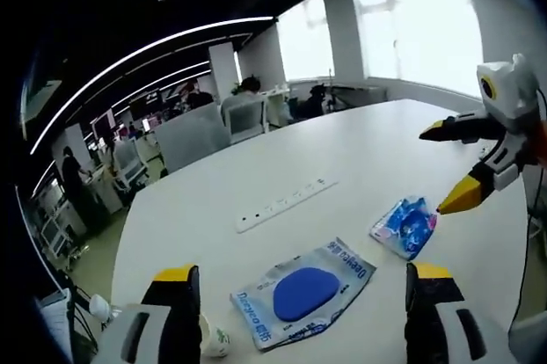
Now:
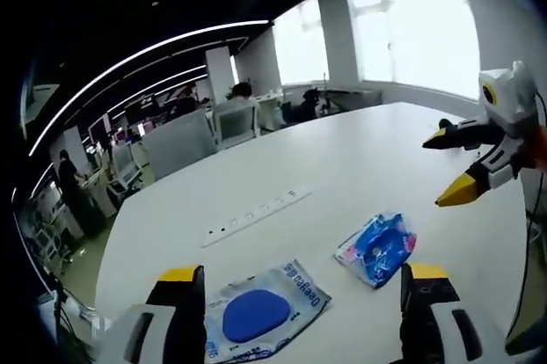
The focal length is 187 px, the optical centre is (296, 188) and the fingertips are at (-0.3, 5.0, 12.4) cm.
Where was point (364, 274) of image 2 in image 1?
[400, 248]
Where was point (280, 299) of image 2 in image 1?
[328, 274]
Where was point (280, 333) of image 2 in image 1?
[332, 306]
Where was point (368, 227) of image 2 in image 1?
[395, 210]
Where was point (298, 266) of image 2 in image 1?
[341, 244]
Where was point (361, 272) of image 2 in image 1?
[397, 246]
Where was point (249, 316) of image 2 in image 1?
[299, 293]
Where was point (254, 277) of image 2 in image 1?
[300, 257]
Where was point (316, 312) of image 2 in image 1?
[363, 283]
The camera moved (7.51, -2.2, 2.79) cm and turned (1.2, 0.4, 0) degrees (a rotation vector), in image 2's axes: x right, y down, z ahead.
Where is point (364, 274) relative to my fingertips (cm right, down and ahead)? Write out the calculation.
In image 1: (400, 248)
Lens distortion: too large to triangulate
Estimated depth ~ 25.5 cm
Right of the camera ~ 10.6 cm
Down from the camera ~ 13.4 cm
Offset = (right, down, depth) - fingertips = (10.6, 13.4, 25.5) - (-0.3, 5.0, 12.4) = (10.9, 8.4, 13.1) cm
Is that point where the fingertips would close? no
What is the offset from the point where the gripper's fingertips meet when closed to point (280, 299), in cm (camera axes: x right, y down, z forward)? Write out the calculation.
In image 1: (328, 274)
Lens distortion: too large to triangulate
Estimated depth ~ 24.6 cm
Right of the camera ~ -2.4 cm
Down from the camera ~ 16.7 cm
Offset = (right, down, depth) - fingertips = (-2.4, 16.7, 24.6) - (-0.3, 5.0, 12.4) = (-2.1, 11.7, 12.2) cm
Is that point where the fingertips would close? no
